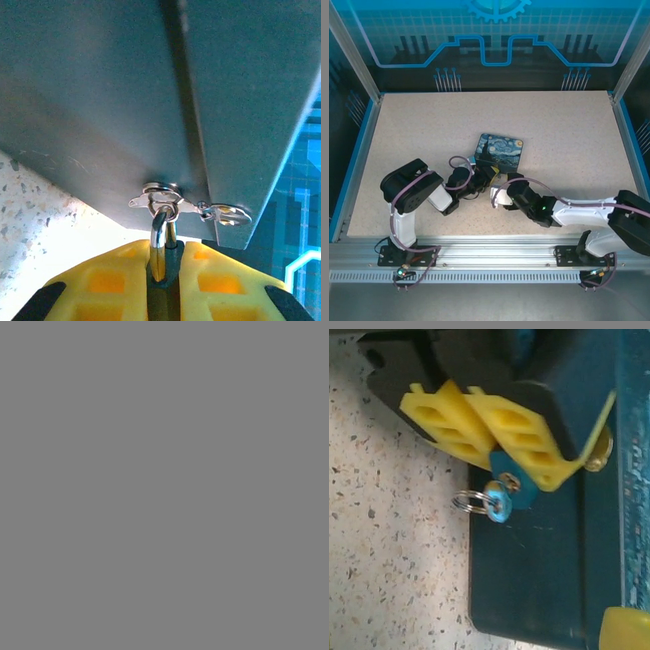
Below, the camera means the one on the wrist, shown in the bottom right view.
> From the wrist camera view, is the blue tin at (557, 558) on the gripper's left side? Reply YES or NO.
NO
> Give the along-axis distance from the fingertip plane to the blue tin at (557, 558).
About 60 mm.
